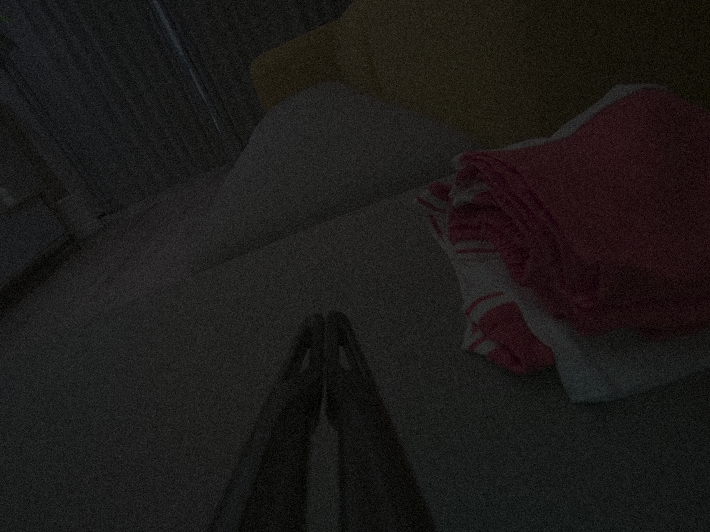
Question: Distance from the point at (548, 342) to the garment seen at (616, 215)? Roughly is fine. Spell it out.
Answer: six centimetres

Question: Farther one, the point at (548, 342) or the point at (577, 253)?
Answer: the point at (548, 342)

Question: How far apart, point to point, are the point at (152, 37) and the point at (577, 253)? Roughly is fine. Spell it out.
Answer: three hundred ninety-two centimetres

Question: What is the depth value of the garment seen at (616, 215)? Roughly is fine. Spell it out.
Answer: sixteen centimetres

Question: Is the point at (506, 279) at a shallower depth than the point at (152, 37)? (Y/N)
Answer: Y

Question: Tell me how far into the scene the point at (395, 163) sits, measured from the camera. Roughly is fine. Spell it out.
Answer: sixty-one centimetres

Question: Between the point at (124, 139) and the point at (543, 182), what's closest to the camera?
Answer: the point at (543, 182)

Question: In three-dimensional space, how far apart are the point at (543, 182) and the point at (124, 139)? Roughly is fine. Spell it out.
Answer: four hundred five centimetres

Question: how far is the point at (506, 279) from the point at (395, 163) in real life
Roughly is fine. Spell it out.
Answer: forty-three centimetres

